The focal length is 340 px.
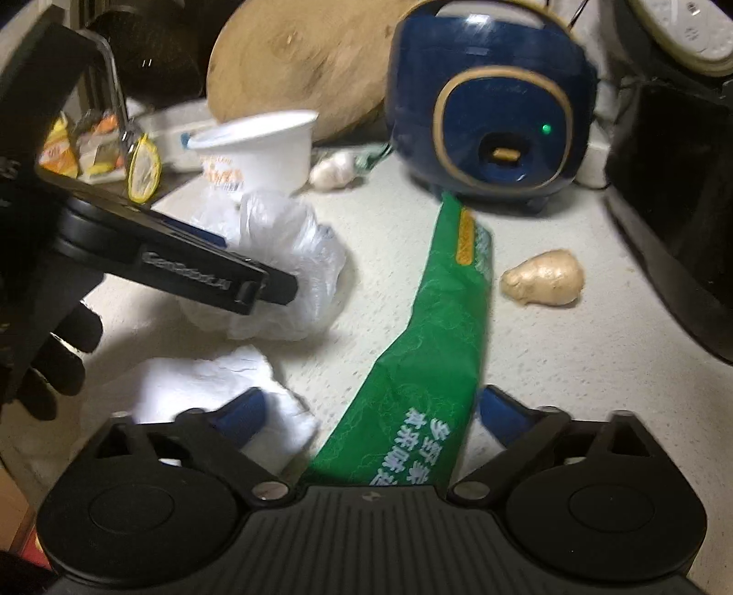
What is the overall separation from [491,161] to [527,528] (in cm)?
27.2

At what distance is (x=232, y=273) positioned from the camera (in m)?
0.128

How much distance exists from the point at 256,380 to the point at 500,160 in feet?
0.800

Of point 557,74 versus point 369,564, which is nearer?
point 369,564

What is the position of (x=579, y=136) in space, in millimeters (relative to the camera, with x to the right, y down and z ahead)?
(184, -155, 232)

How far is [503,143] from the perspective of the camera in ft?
0.776

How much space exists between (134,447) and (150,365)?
0.126 metres

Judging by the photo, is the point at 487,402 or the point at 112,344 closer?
the point at 487,402

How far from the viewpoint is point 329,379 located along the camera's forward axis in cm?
17.2

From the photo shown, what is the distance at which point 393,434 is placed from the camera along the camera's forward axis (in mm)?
119

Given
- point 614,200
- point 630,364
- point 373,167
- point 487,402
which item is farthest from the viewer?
point 373,167

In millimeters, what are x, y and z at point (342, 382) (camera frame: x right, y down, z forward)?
(-15, 36, 170)

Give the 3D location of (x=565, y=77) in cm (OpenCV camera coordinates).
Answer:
(15.7, -19.0, 19.5)

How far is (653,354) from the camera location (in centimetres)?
16.9

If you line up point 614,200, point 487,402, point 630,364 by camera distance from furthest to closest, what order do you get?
point 614,200, point 630,364, point 487,402

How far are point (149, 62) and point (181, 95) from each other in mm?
141

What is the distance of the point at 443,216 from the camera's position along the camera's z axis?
22.9 cm

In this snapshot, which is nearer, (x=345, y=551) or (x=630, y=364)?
(x=345, y=551)

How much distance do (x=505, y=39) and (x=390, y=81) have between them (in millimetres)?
129

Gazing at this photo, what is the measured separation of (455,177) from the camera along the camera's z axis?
274 millimetres

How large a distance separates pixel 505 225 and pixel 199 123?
0.621 m

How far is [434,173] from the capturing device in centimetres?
29.1

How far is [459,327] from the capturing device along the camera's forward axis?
0.518ft
